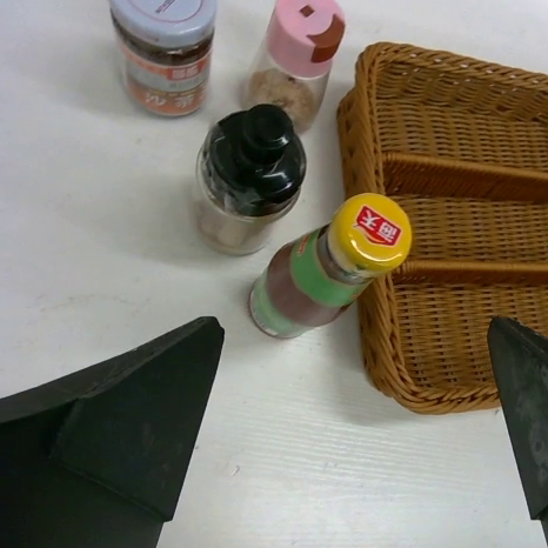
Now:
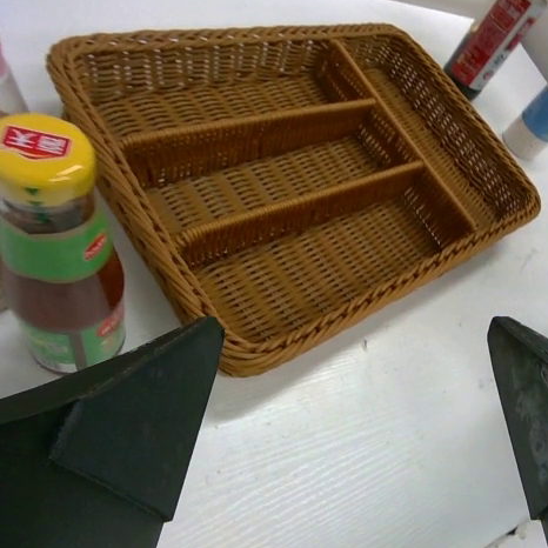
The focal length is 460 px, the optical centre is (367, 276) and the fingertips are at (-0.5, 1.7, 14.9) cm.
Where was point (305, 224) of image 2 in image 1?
[495, 280]
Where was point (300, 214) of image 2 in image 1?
[498, 275]
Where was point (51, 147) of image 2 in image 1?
[386, 234]
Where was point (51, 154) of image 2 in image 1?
[384, 241]
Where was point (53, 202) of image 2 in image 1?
[363, 274]
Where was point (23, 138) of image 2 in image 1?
[370, 220]
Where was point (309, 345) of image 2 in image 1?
[461, 409]
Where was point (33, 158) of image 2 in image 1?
[372, 241]
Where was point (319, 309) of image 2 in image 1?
[473, 365]
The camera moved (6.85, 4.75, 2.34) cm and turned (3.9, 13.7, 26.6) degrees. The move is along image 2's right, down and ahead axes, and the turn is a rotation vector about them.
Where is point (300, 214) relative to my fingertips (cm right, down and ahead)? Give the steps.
Match in image 1: (498, 275)
Lens distortion: small
Without the rotation = (498, 275) rotated by (-3.9, -13.7, -26.6) degrees = (382, 273)
Disparity in x = 382 − 300 = 82 px
Pixels from centre = 382 − 367 = 15 px
Depth = (focal length × move right − pixels from centre × move ahead) / disparity = (460 × 6.85 − 15 × 2.34) / 82 = (3151 − 35.1) / 82 = 3115.9 / 82 = 38.0 cm
Right of the camera = (x − centre x) × depth / focal length = (300 − 367) × 38.0 / 460 = -5.5 cm
Down from the camera = (y − centre y) × depth / focal length = (214 − 276) × 38.0 / 460 = -5.1 cm
Offset = (right, down, depth) − fingertips = (-5.5, -5.1, 38.0) − (-0.5, 1.7, 14.9) = (-5.0, -6.8, 23.1) cm
If I closed now, would that point be between the fingertips? no
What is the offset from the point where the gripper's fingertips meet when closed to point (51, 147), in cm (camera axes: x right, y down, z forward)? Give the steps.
Match in image 1: (386, 234)
Lens distortion: small
Without the rotation = (386, 234) rotated by (-3.9, -13.7, -26.6) degrees = (265, 285)
Disparity in x = 265 − 51 = 214 px
Pixels from centre = 265 − 367 = -102 px
Depth = (focal length × move right − pixels from centre × move ahead) / disparity = (460 × 6.85 − (-102) × 2.34) / 214 = (3151 − (-238.68)) / 214 = 3389.68 / 214 = 15.8 cm
Right of the camera ≈ -11.0 cm
Down from the camera ≈ -4.5 cm
Offset = (right, down, depth) − fingertips = (-11.0, -4.5, 15.8) − (-0.5, 1.7, 14.9) = (-10.5, -6.2, 0.9) cm
If I closed now, would that point be between the fingertips? no
